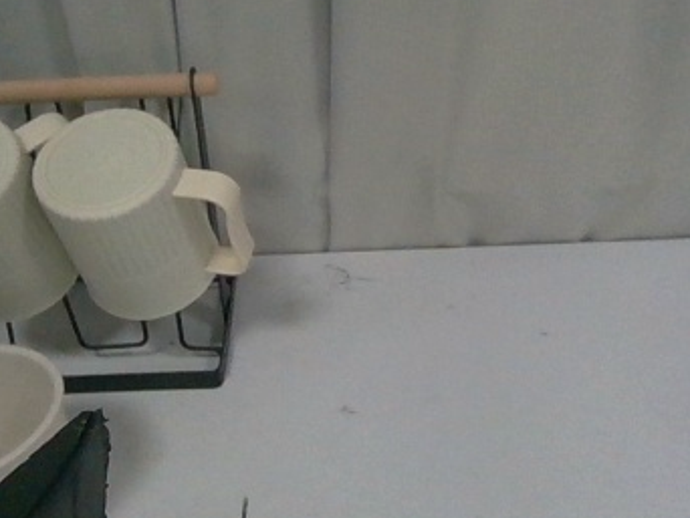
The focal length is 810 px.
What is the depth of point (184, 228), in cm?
42.8
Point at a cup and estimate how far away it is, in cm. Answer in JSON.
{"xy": [120, 194], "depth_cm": 39.6}
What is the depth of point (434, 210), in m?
0.603
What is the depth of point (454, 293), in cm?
57.6
